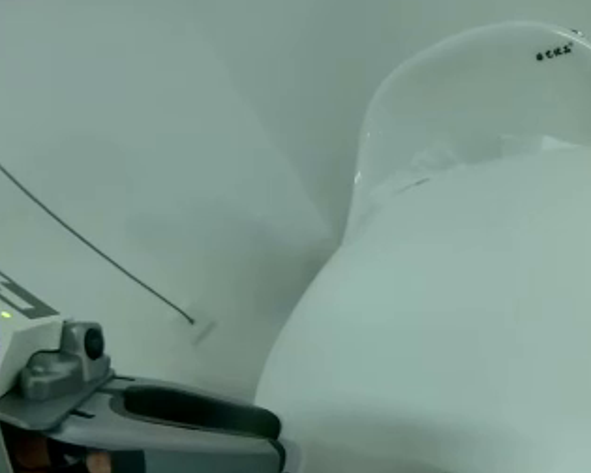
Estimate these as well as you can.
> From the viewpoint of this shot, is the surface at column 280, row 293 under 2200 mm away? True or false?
true
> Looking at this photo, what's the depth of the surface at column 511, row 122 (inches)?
roughly 12.4 in
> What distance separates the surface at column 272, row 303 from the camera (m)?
roughly 0.869 m
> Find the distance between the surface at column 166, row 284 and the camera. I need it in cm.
roughly 70.8 cm
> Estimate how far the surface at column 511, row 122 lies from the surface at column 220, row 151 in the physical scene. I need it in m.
roughly 0.747 m
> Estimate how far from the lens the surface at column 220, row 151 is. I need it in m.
roughly 0.877 m
